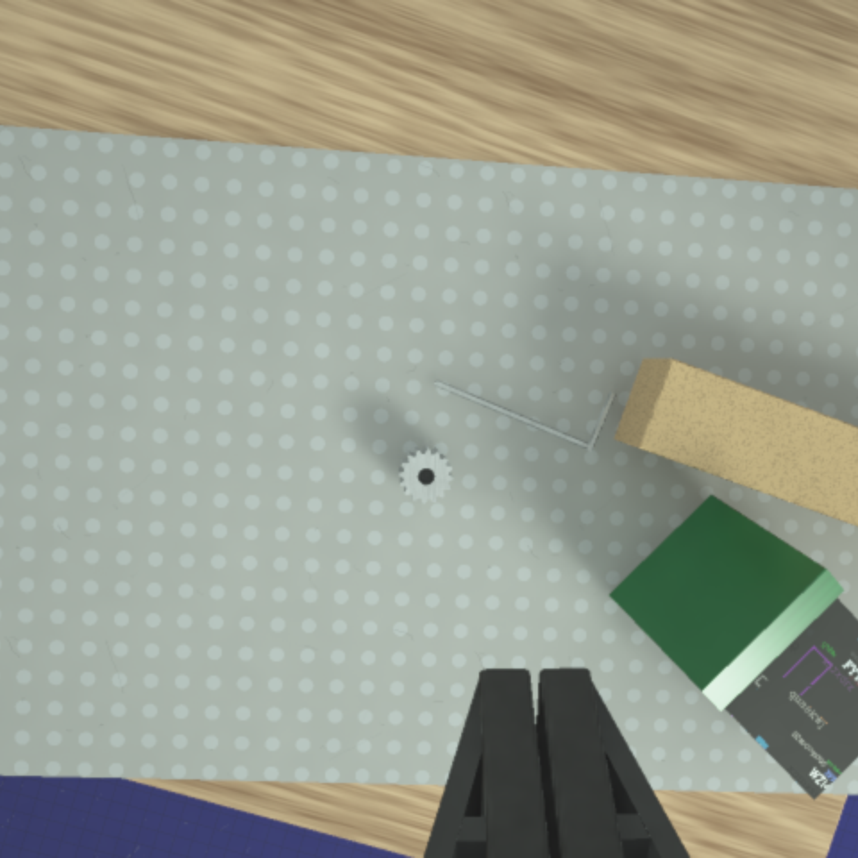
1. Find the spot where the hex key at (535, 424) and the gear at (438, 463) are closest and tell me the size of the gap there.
2.8 cm
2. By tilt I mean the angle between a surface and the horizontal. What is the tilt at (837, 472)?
0 deg
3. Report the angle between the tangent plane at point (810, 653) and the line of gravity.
90 deg
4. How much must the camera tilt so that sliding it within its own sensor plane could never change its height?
5 deg
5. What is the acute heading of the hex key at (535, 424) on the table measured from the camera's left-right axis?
23 deg
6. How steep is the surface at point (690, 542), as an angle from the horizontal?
73 deg
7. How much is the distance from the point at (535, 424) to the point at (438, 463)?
5.5 cm
